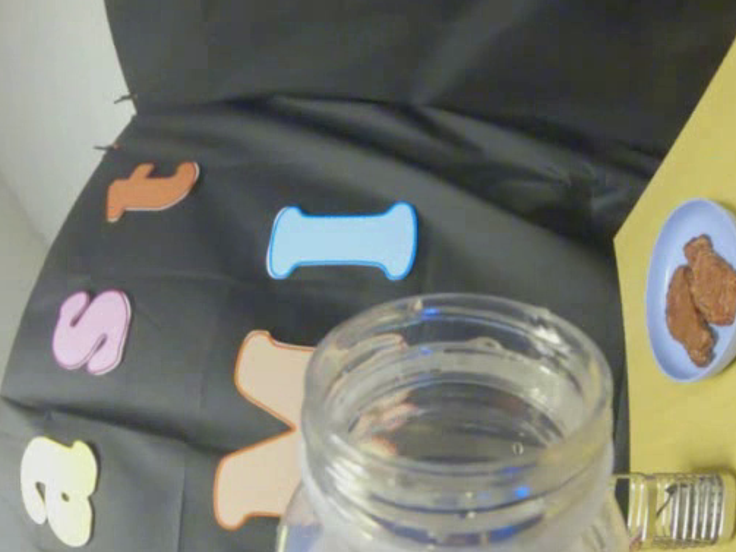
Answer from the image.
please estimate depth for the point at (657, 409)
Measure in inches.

Approx. 19.8 in.

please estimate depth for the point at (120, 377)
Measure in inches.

Approx. 34.8 in.

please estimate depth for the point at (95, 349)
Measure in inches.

Approx. 37.1 in.

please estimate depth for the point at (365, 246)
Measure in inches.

Approx. 36.6 in.

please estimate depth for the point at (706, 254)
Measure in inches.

Approx. 17.0 in.

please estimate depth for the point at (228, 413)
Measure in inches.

Approx. 30.7 in.

